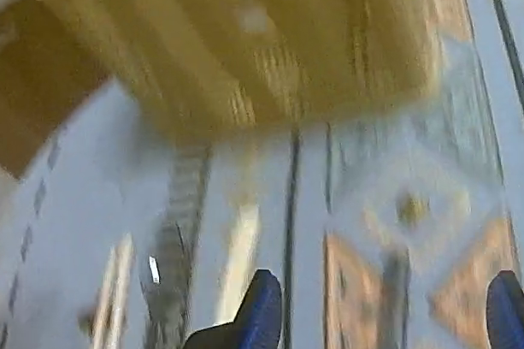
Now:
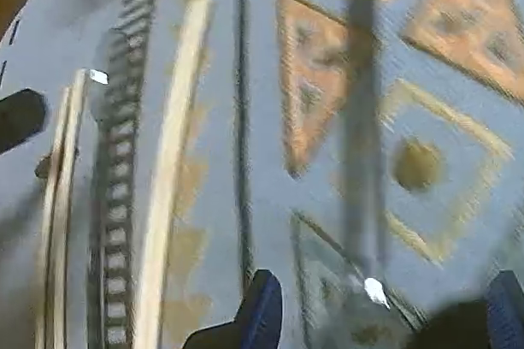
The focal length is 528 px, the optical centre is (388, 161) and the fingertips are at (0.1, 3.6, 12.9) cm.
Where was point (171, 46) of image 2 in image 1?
[221, 252]
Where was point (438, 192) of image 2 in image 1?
out of view
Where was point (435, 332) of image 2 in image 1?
out of view
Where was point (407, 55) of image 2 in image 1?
[429, 326]
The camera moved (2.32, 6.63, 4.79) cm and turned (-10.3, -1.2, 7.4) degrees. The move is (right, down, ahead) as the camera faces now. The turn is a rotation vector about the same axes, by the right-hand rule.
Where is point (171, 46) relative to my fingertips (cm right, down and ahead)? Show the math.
Match in image 1: (221, 252)
Lens distortion: too large to triangulate
Depth by eye: about 23.9 cm
Right of the camera: about -10.6 cm
Down from the camera: about -5.6 cm
Offset = (right, down, depth) - fingertips = (-10.6, -5.6, 23.9) - (0.1, 3.6, 12.9) = (-10.7, -9.2, 11.0) cm
Between the fingers? no
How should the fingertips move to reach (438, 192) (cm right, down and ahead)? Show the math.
Match in image 1: out of view, so can't triangulate
Depth by eye: about 16.4 cm
Right of the camera = (x - centre x) * depth / focal length = (438 - 388) * 16.4 / 528 = 1.6 cm
Down from the camera = (y - centre y) * depth / focal length = (192 - 161) * 16.4 / 528 = 1.0 cm
Offset = (right, down, depth) - fingertips = (1.6, 1.0, 16.4) - (0.1, 3.6, 12.9) = (1.5, -2.6, 3.5) cm
Between the fingers? no
